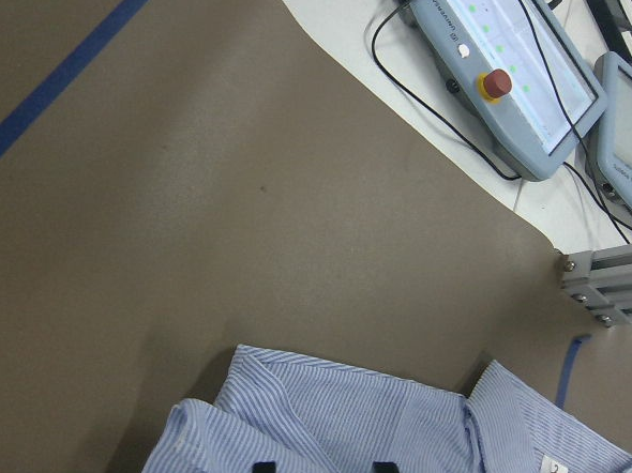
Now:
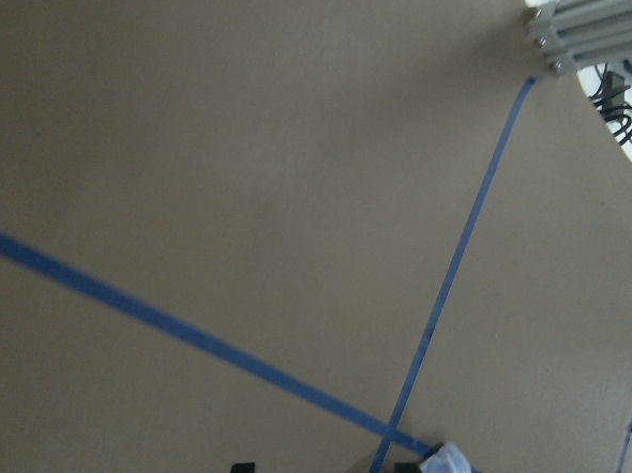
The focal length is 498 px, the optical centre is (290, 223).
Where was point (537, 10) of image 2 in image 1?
[570, 261]
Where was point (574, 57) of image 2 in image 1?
[623, 311]
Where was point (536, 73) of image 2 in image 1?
[581, 330]
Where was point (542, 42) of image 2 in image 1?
[582, 298]
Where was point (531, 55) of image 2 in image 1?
[573, 308]
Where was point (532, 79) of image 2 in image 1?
[578, 340]
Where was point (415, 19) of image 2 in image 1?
[427, 311]
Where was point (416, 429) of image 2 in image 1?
out of view
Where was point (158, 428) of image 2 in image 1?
out of view
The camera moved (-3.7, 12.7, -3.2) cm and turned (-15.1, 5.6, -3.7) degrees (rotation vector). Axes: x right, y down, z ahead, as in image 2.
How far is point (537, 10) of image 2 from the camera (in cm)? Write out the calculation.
Match in image 1: (570, 261)
Lens distortion: small
Without the rotation = (570, 261) rotated by (15.1, -5.6, 3.7) degrees = (513, 146)
Disparity in y = 146 - 10 = 136 px
Pixels from centre = 146 - 223 = -77 px
Depth = (focal length * move down - pixels from centre * move ahead) / disparity = (498 * 12.7 - (-77) * (-3.2)) / 136 = (6324.6 - 246.4) / 136 = 6078.2 / 136 = 44.7 cm
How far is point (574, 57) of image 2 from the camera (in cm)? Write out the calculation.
Match in image 1: (623, 311)
Lens distortion: small
Without the rotation = (623, 311) rotated by (15.1, -5.6, 3.7) degrees = (550, 196)
Disparity in y = 196 - 57 = 139 px
Pixels from centre = 196 - 223 = -27 px
Depth = (focal length * move down - pixels from centre * move ahead) / disparity = (498 * 12.7 - (-27) * (-3.2)) / 139 = (6324.6 - 86.4) / 139 = 6238.2 / 139 = 44.9 cm
